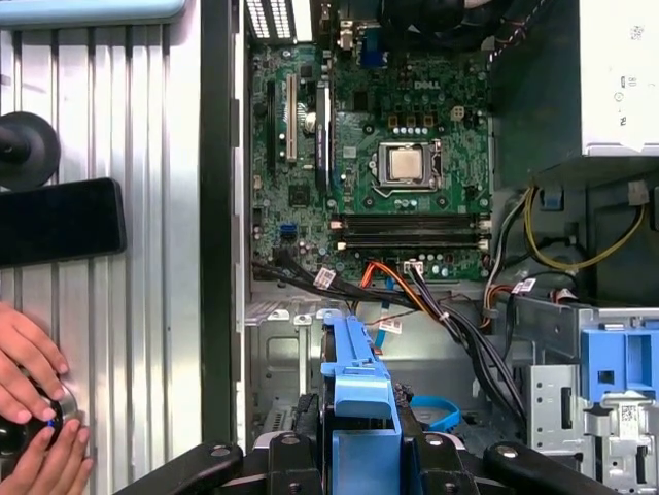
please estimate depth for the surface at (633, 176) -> 13.5 in
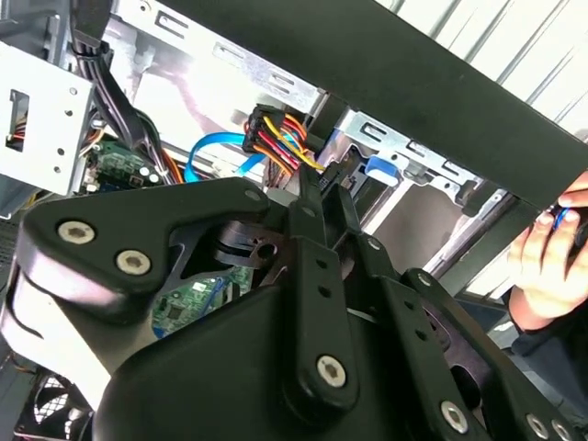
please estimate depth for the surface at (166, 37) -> 5.3 in
